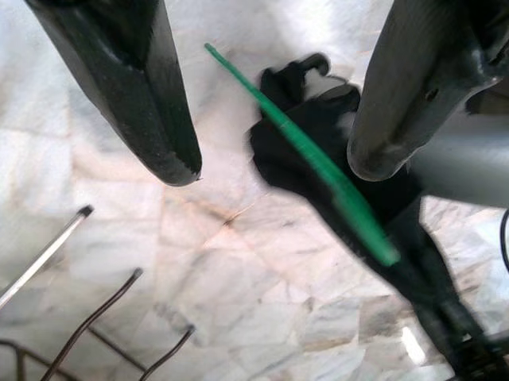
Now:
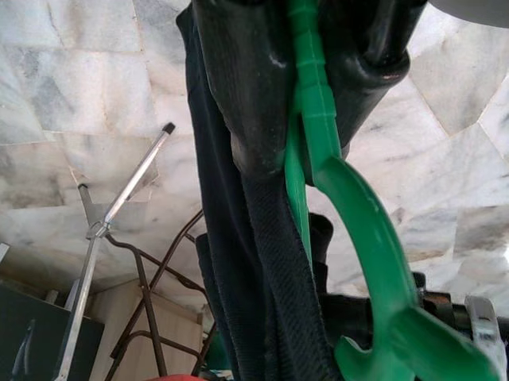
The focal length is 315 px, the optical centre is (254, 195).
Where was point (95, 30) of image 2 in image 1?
[20, 111]
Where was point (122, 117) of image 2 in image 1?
[33, 196]
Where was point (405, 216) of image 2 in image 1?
[315, 304]
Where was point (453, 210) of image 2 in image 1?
[355, 299]
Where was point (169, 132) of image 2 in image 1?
[86, 215]
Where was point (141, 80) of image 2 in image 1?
[63, 162]
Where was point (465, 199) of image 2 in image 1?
[365, 289]
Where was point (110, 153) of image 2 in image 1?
[9, 232]
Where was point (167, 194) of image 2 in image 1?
[72, 280]
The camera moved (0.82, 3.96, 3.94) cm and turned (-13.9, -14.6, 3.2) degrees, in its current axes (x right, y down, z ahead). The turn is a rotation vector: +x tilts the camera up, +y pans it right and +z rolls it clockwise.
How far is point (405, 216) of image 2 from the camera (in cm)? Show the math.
In image 1: (315, 304)
Lens distortion: small
With the camera's turn undone = (315, 304) rotated by (13.9, 14.6, -3.2) degrees = (403, 223)
Disparity in y = 223 - 216 = 7 px, too small to triangulate
Depth ≈ 132.3 cm
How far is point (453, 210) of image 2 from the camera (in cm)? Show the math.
In image 1: (355, 299)
Lens distortion: small
With the camera's turn undone = (355, 299) rotated by (13.9, 14.6, -3.2) degrees = (450, 218)
Disparity in y = 218 - 210 = 8 px, too small to triangulate
Depth ≈ 131.0 cm
